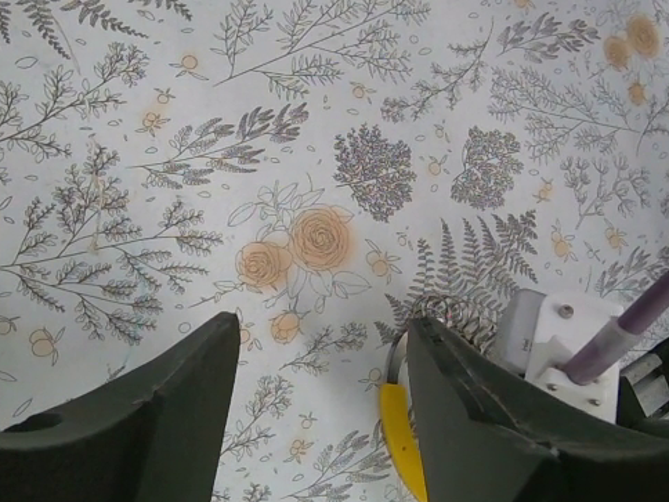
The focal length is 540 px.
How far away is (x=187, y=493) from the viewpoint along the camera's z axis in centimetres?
9.9

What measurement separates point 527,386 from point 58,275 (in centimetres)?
24.8

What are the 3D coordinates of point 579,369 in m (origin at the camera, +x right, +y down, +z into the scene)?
(0.082, 0.040, 0.177)

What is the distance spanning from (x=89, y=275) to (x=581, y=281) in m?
0.34

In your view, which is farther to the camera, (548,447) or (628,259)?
(628,259)

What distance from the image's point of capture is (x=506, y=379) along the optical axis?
0.10 metres

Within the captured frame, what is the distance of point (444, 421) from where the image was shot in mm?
109

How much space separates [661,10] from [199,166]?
44.7 cm

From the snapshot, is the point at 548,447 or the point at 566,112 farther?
the point at 566,112

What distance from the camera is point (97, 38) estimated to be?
0.951ft

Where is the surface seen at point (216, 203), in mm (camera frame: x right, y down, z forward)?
(-67, -27, 306)

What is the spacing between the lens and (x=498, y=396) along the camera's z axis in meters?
0.09

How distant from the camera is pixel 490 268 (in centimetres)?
37.6

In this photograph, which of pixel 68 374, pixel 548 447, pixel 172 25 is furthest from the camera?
pixel 172 25

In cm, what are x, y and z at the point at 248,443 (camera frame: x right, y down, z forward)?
(-4.8, 10.7, 29.8)

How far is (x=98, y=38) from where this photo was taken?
11.42 inches

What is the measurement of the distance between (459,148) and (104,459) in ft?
1.14

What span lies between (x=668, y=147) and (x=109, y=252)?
459 millimetres

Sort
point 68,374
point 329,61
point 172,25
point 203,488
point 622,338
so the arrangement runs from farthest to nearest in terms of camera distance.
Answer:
point 329,61, point 172,25, point 68,374, point 622,338, point 203,488

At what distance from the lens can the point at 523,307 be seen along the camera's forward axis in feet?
0.70

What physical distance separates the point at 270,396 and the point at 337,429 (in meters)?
0.05

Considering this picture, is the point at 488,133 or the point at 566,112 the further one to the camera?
the point at 566,112

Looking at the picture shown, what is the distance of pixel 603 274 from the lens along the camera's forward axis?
41.9cm
